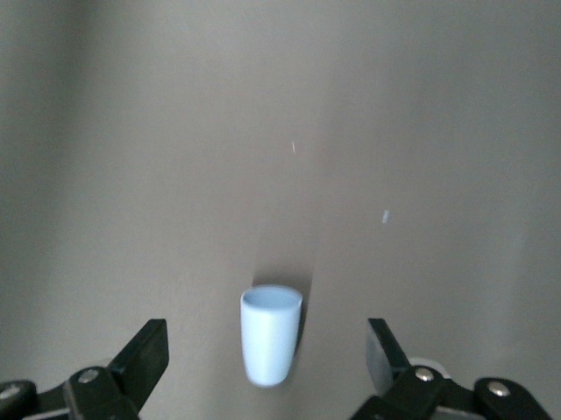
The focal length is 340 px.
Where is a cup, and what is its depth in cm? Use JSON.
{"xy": [272, 324], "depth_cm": 39.7}
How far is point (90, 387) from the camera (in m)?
0.102
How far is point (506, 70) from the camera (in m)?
0.474
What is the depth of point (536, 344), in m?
0.487
